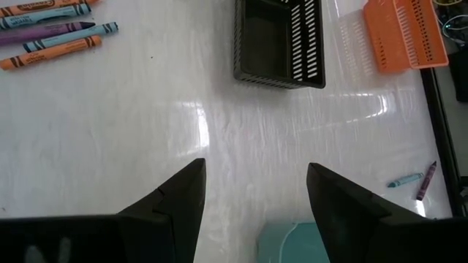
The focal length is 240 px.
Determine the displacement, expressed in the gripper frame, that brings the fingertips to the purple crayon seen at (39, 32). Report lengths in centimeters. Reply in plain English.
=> Go 19.1 cm to the left, 6.6 cm up and 13.8 cm forward.
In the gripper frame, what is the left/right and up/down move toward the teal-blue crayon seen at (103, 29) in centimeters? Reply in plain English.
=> It needs 14.5 cm to the left and 7.0 cm up.
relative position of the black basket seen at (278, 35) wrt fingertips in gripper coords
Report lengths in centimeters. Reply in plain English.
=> Approximately 5.2 cm to the right, 6.8 cm up and 27.0 cm forward.
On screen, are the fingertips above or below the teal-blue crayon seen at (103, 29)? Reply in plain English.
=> The fingertips appear below the teal-blue crayon seen at (103, 29) in the picture.
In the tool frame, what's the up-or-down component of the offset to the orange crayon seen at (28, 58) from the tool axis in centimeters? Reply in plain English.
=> 4.4 cm up in the wrist view.
